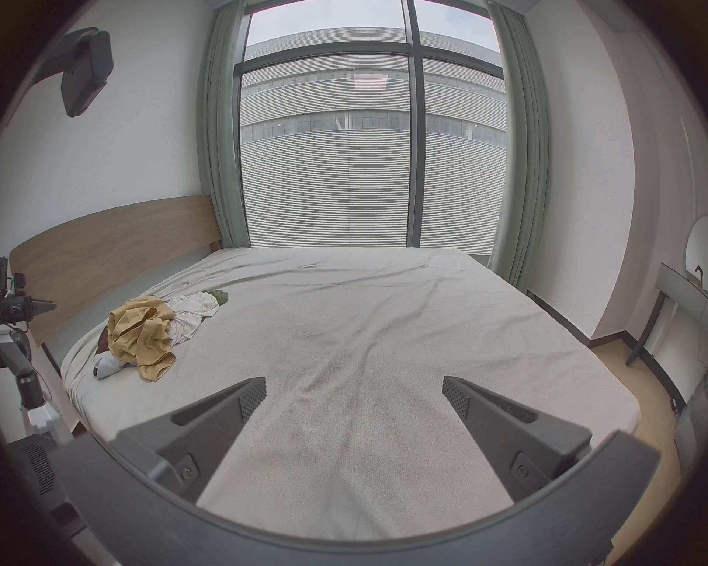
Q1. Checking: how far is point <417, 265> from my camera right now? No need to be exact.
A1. 1.00 m

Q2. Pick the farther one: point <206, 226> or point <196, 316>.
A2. point <206, 226>

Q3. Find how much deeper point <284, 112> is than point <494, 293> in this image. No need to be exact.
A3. 0.41 m

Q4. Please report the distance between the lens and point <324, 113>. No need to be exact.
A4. 1.13 m

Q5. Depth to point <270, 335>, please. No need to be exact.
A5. 0.51 m

